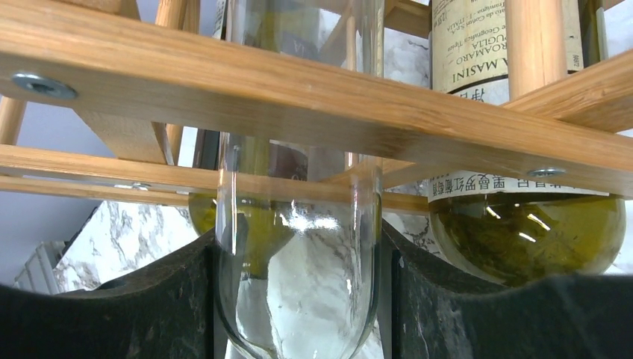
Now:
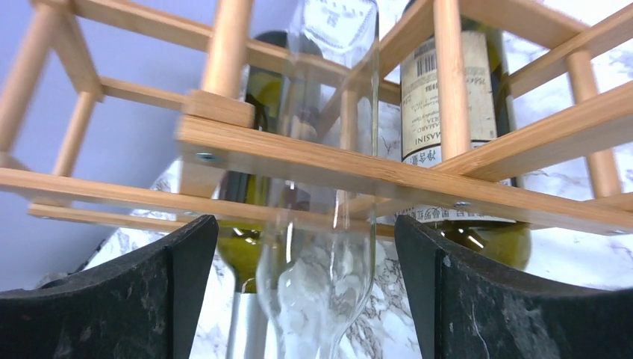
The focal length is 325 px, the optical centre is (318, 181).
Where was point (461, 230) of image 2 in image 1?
[518, 206]
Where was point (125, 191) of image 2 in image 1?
[39, 156]
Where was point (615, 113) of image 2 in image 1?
out of view
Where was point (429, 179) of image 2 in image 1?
[502, 128]
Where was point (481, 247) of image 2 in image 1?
[547, 230]
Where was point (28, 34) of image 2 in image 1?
out of view
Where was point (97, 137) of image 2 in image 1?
hidden
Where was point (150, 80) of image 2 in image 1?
hidden
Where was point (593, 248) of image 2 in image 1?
out of view
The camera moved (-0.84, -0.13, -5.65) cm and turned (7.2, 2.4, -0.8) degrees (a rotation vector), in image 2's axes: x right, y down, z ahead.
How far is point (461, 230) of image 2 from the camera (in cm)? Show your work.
In image 1: (518, 206)
Lens distortion: small
With the camera's turn undone = (518, 206) rotated by (-7.2, -2.4, 0.8) degrees = (502, 249)
Parallax in x = 502 - 461 = 41 px
Pixels from centre = 502 - 318 = 184 px
Depth = (focal length · move right - pixels from centre · move ahead) / parallax = (325 · (-0.84) - 184 · (-5.65)) / 41 = (-273 - (-1039.6)) / 41 = 766.6 / 41 = 18.7 cm
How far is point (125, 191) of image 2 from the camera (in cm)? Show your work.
In image 1: (39, 156)
Lens distortion: small
With the camera's turn undone = (39, 156) rotated by (-7.2, -2.4, 0.8) degrees = (15, 193)
Parallax in x = 15 - 125 = -110 px
Pixels from centre = 15 - 318 = -303 px
Depth = (focal length · move right - pixels from centre · move ahead) / parallax = (325 · (-0.84) - (-303) · (-5.65)) / (-110) = (-273 - 1711.95) / (-110) = -1984.95 / (-110) = 18.0 cm
